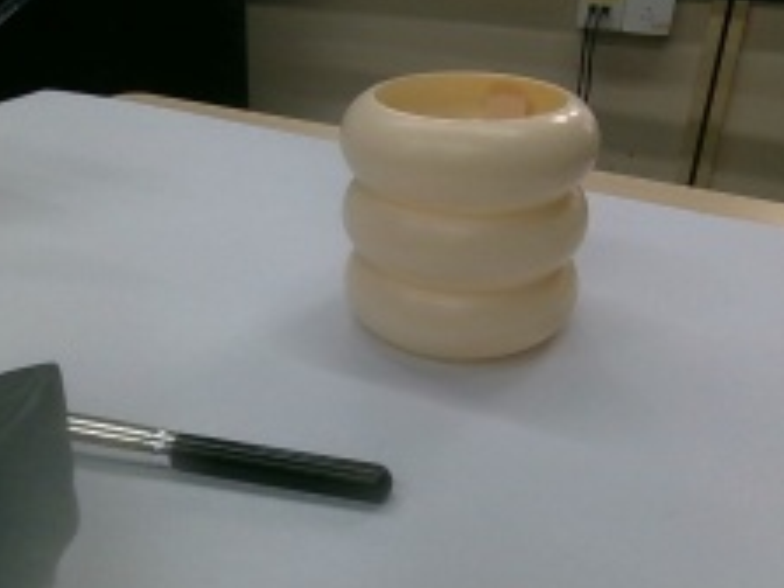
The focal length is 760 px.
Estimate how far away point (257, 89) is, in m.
1.881
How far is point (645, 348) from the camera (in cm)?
32.5
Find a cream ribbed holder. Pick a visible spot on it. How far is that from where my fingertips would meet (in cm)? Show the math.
Where the fingertips would meet: at (434, 381), depth ≈ 11.2 cm
Cream ribbed holder: at (470, 145), depth ≈ 26.6 cm
Ahead = object depth - fingertip depth = 26.6 - 11.2 = 15.4 cm
Right of the fingertips ≈ 2.5 cm
Down from the fingertips ≈ -7.4 cm
Distance = √(ahead² + right² + down²) = √(15.4² + 2.5² + (-7.4)²) = 17.3 cm
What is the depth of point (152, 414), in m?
0.286
